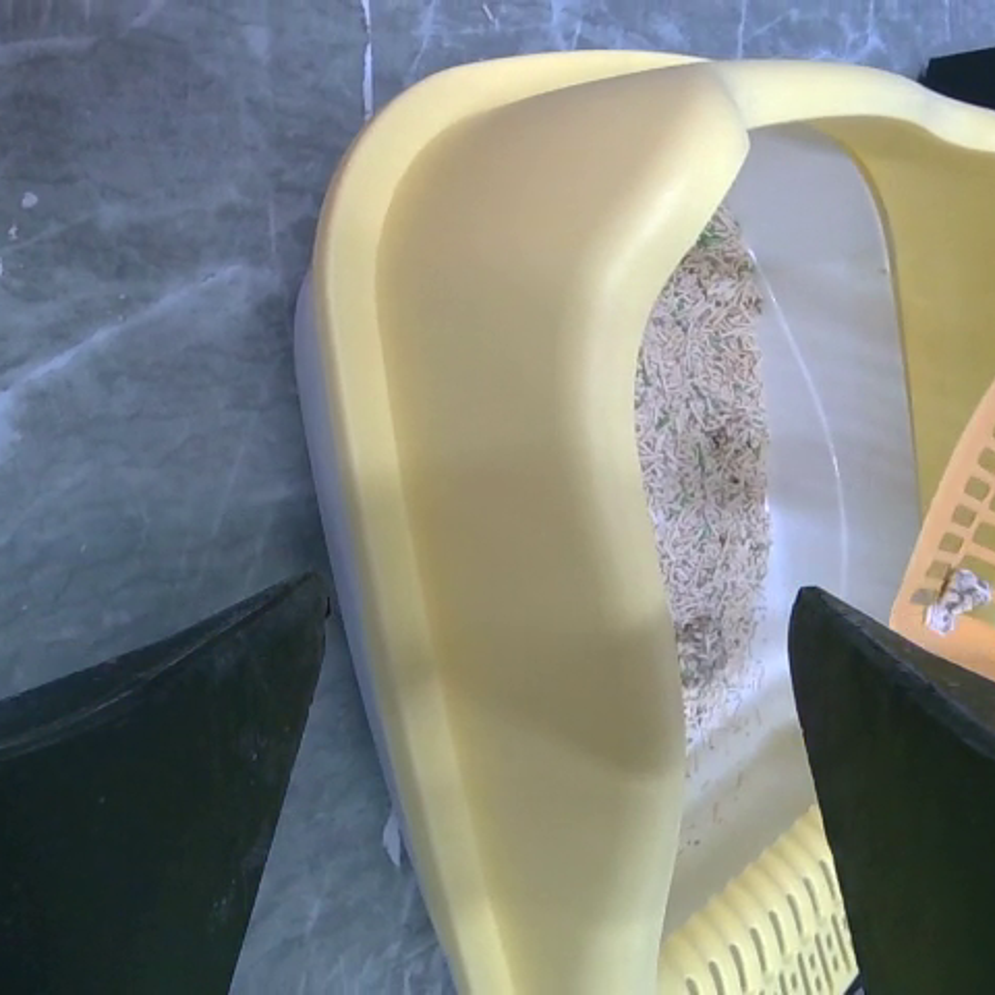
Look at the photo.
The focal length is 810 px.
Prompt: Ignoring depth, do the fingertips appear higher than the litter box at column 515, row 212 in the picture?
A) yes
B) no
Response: B

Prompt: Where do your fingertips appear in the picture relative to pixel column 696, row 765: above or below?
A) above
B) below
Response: A

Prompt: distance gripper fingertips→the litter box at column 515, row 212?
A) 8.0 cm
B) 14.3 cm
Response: A

